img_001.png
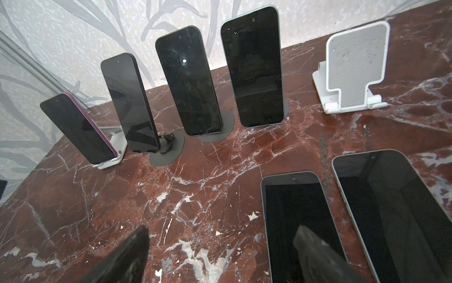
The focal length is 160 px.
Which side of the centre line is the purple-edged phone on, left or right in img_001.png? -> left
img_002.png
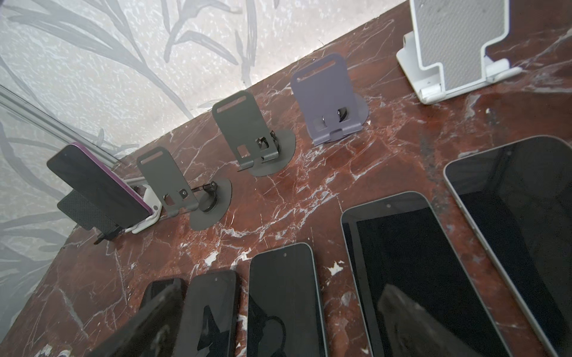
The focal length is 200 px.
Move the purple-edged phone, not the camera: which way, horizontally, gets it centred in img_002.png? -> right
